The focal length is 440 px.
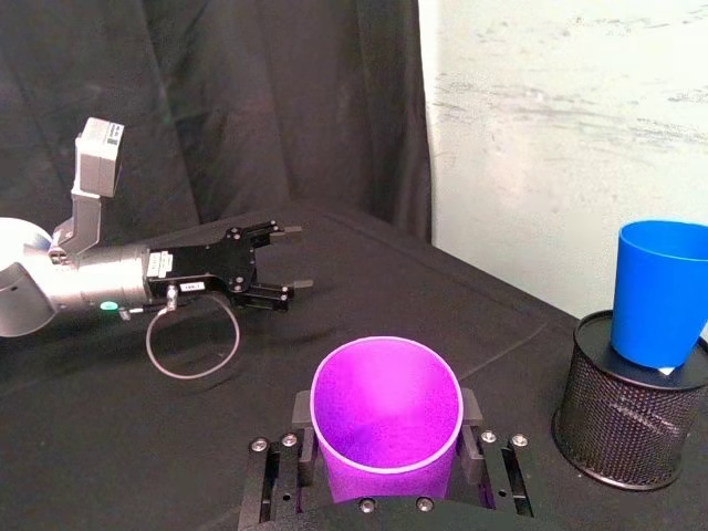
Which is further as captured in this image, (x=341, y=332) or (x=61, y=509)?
(x=341, y=332)

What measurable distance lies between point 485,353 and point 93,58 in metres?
0.699

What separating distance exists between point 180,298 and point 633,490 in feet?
1.310

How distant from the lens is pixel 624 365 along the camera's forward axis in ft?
0.922

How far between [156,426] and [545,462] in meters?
0.331

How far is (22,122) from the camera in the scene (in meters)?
0.646

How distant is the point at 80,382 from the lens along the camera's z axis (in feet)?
1.476

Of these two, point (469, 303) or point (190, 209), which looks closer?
point (469, 303)

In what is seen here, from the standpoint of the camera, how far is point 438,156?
3.369ft

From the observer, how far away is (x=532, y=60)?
2.409ft

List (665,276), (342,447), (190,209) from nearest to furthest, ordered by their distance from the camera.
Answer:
(342,447), (665,276), (190,209)

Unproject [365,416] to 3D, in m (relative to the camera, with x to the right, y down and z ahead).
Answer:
(0.005, 0.060, 0.174)

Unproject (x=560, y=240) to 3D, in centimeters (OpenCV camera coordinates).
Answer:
(37.9, -4.7, 79.4)

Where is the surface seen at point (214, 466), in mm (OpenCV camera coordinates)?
(-112, 161, 349)

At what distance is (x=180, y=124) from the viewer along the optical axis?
2.476ft

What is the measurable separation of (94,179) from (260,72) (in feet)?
1.856

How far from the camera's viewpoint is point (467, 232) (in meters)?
1.020

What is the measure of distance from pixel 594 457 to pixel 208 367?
0.358m

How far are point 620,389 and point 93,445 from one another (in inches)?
16.38

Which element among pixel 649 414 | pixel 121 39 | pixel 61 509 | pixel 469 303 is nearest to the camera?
pixel 649 414

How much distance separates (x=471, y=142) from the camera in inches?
36.18

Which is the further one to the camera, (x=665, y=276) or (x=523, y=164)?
(x=523, y=164)

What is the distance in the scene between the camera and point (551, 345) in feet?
1.472
